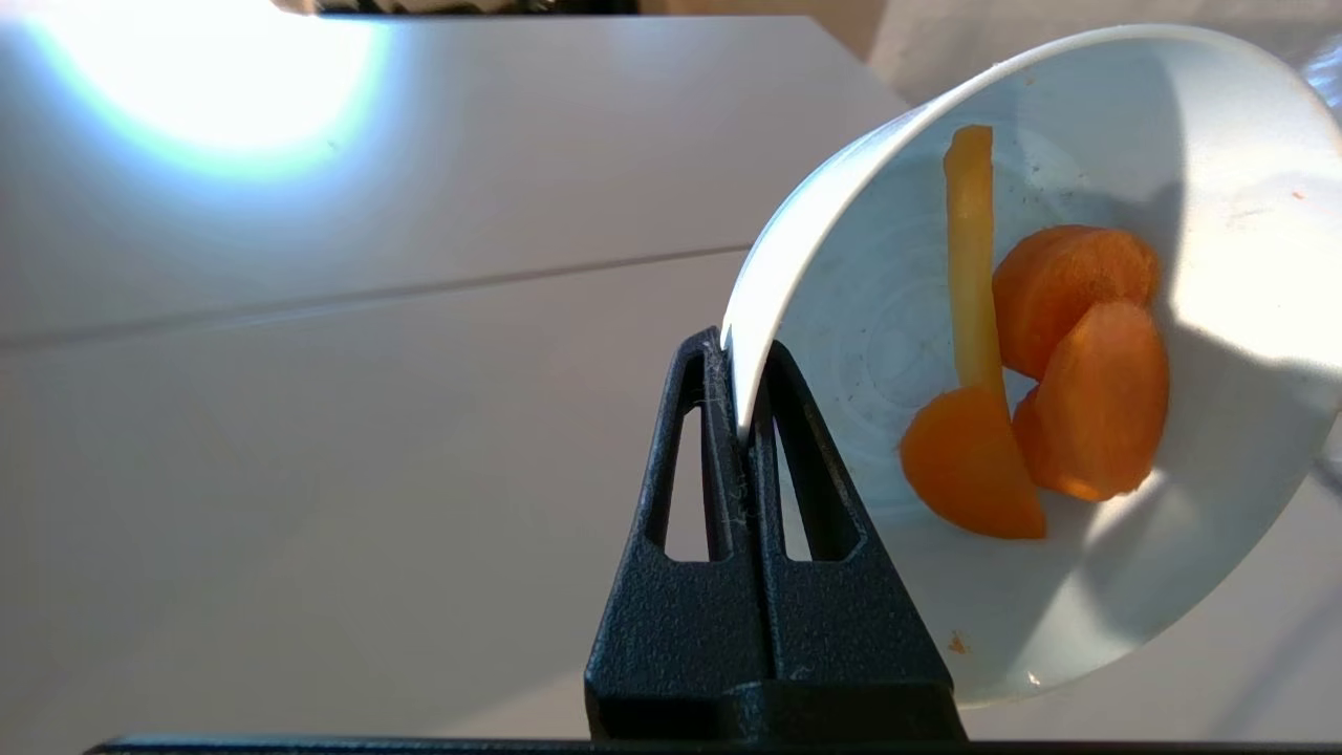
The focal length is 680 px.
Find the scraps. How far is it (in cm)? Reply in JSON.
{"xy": [1058, 410], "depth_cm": 16.7}
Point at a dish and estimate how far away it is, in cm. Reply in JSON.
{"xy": [1207, 261], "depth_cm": 16.2}
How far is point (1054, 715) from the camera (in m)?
0.270
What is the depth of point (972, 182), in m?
0.149
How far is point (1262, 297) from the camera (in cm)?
15.7
